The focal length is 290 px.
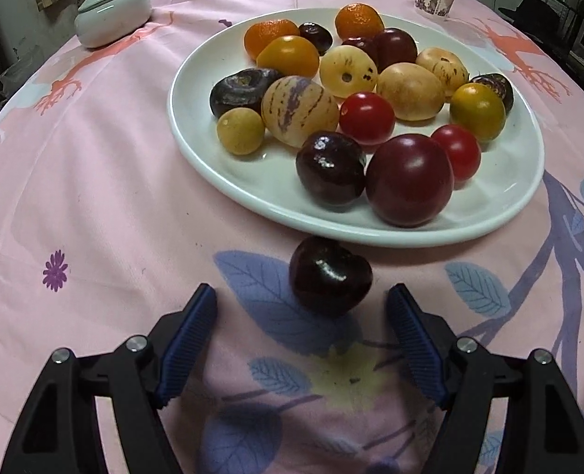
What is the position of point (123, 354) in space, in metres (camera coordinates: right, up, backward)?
(-0.050, -0.036, -0.070)

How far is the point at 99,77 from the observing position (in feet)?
0.776

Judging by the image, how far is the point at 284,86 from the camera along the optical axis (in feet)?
0.412

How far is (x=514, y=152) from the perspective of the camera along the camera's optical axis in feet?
0.455

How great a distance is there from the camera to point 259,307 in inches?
4.79

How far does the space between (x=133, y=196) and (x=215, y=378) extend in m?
0.113

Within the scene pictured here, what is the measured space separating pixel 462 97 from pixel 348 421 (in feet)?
0.599

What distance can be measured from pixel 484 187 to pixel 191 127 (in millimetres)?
169

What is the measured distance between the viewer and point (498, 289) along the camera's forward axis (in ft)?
0.387

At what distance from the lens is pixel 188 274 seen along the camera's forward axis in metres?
0.129

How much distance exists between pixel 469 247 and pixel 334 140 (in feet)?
0.293

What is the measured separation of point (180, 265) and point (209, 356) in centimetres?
4.6

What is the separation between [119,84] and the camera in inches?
8.65

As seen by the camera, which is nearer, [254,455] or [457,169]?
[254,455]

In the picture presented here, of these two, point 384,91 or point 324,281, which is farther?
point 384,91

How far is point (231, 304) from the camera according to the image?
0.122 m

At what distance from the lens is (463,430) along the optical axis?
0.044 m

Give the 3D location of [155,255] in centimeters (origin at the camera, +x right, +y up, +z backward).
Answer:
(-6.9, -1.1, -13.3)

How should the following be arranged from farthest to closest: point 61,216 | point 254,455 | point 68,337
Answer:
point 61,216 → point 68,337 → point 254,455

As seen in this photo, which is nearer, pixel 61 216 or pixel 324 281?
pixel 324 281

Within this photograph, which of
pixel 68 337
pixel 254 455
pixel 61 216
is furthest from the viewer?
pixel 61 216

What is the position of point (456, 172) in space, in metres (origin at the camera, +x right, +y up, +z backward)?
(0.085, 0.032, -0.127)

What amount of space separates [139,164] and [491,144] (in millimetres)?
238
